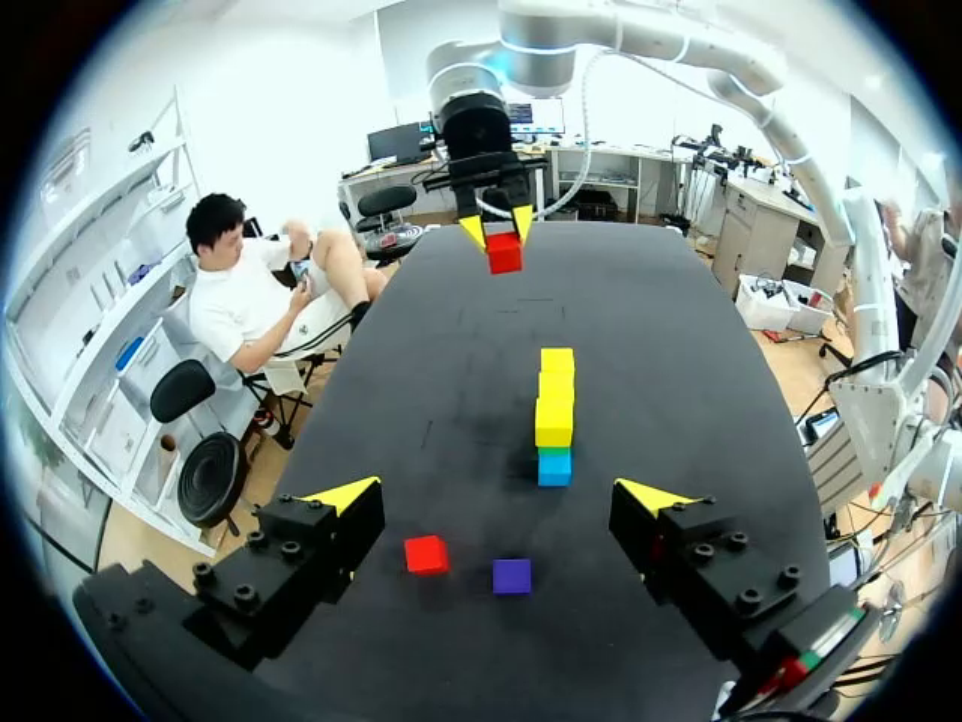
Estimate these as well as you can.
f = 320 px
The distance of the purple cube at (x=513, y=572) from the yellow cube at (x=552, y=412) is about 13.8 cm.
The distance between the camera and the yellow cube at (x=552, y=412) comes out to 25.4 cm.
A gripper closing on the yellow cube at (x=552, y=412) needs an opening of about 3.0 cm.
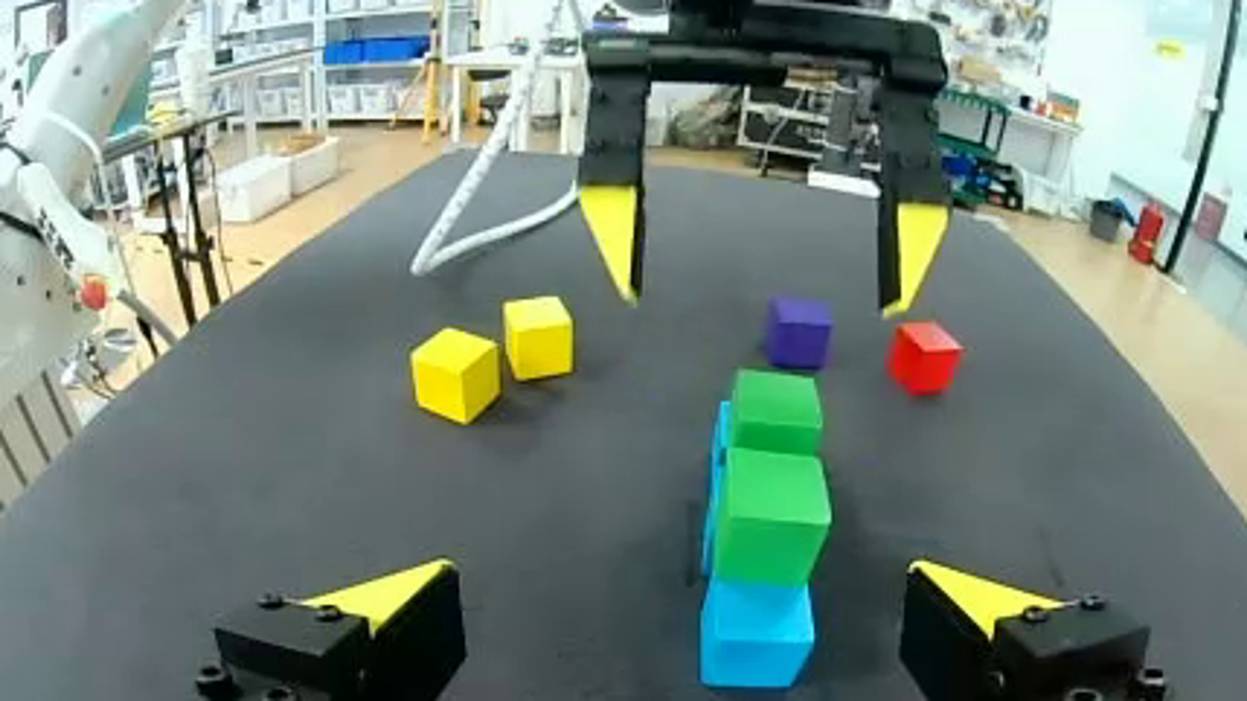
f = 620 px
The distance of the red cube at (x=922, y=362) from the purple cube at (x=797, y=333) is about 7.3 cm.
The distance between the camera and the green cube at (x=774, y=507) comes out to 17.0 cm.
A gripper closing on the green cube at (x=774, y=507) needs an opening of about 3.1 cm.
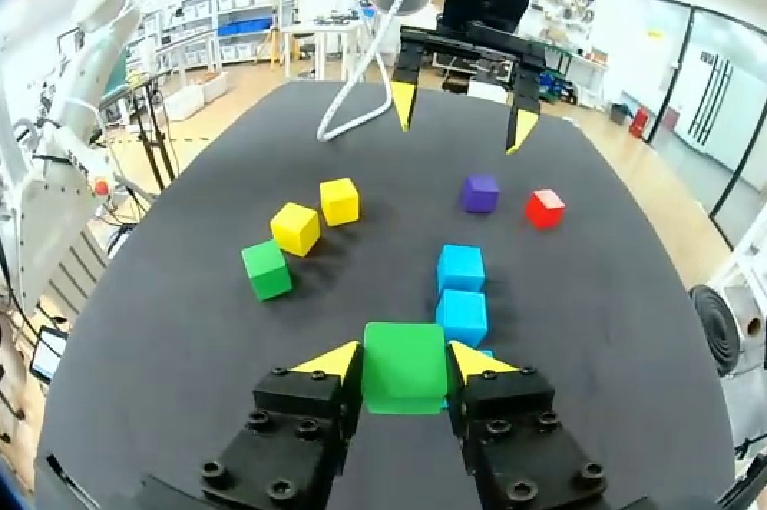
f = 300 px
The distance of the purple cube at (x=480, y=188) from the red cube at (x=544, y=207) is about 7.2 cm.
The distance between the camera and the red cube at (x=544, y=207) comes out to 30.0 cm.
